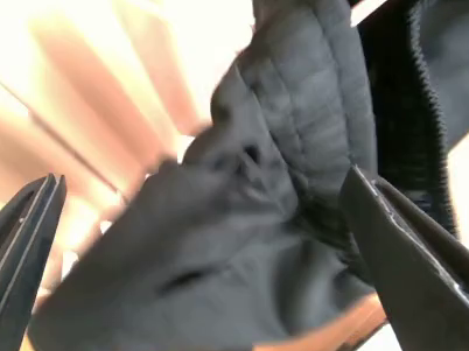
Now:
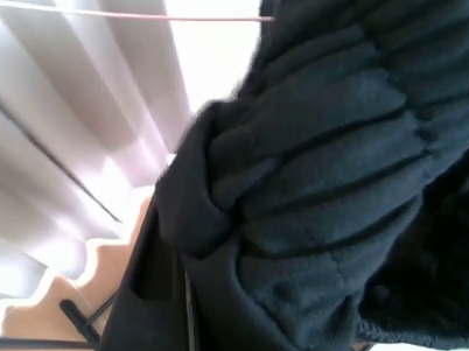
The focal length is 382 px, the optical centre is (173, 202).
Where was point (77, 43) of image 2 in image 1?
[72, 30]
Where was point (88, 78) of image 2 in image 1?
[87, 64]
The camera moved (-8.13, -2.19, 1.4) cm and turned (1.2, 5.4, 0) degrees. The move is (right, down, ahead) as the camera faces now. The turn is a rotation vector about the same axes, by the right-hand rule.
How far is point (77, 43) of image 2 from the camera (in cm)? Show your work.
Same point in image 1: (72, 30)
Lens distortion: small
Corrected for the turn = (72, 30) rotated by (-1.2, -5.4, 0) degrees = (34, 35)
Parallax in x = 34 − 77 = -43 px
Pixels from centre = 34 − 173 = -139 px
Depth = (focal length × move right − pixels from centre × move ahead) / parallax = (382 × (-8.13) − (-139) × 1.4) / (-43) = (-3105.66 − (-194.6)) / (-43) = -2911.06 / (-43) = 67.7 cm
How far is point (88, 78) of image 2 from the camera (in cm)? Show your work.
Same point in image 1: (87, 64)
Lens distortion: small
Corrected for the turn = (87, 64) rotated by (-1.2, -5.4, 0) degrees = (49, 70)
Parallax in x = 49 − 88 = -39 px
Pixels from centre = 49 − 173 = -124 px
Depth = (focal length × move right − pixels from centre × move ahead) / parallax = (382 × (-8.13) − (-124) × 1.4) / (-39) = (-3105.66 − (-173.6)) / (-39) = -2932.06 / (-39) = 75.2 cm
